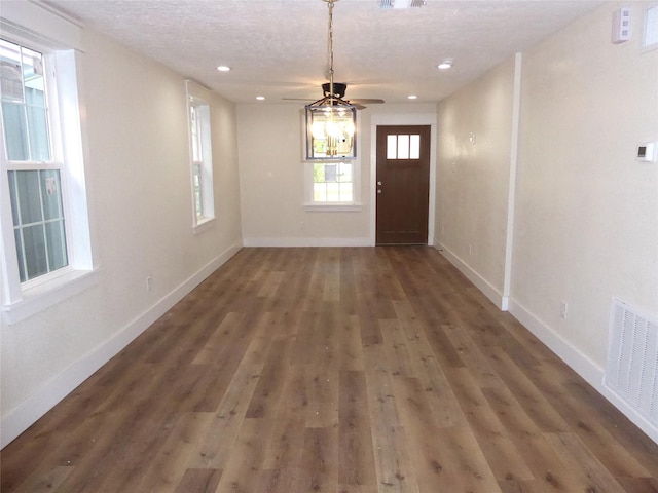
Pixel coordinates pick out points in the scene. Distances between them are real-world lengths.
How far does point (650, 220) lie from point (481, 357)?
4.90 feet

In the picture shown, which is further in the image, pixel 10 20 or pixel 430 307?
pixel 430 307

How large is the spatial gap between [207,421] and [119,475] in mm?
541

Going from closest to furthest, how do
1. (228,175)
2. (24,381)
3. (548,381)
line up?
1. (24,381)
2. (548,381)
3. (228,175)

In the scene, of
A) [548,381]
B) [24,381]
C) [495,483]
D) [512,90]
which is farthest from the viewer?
[512,90]

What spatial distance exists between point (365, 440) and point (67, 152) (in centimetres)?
260

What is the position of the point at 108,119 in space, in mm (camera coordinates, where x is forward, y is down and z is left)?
(3506, -949, 1648)

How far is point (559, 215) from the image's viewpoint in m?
3.44

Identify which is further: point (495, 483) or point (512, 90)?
point (512, 90)

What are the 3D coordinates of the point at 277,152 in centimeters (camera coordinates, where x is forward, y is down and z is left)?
(772, -155, 85)

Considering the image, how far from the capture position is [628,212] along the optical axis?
2607 millimetres

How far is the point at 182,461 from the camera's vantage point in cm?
226

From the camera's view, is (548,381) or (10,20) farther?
(548,381)

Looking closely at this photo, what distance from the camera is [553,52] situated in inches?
139

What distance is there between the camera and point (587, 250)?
305cm

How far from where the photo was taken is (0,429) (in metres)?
2.35

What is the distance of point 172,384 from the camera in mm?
3074

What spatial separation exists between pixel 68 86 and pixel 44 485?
7.68 feet

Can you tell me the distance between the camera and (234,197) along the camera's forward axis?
24.5 feet

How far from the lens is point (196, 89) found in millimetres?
5504

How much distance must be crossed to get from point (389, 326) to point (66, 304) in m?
2.51

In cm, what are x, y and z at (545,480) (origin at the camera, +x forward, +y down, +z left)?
(211, 105, -97)

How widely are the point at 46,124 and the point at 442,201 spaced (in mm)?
5658
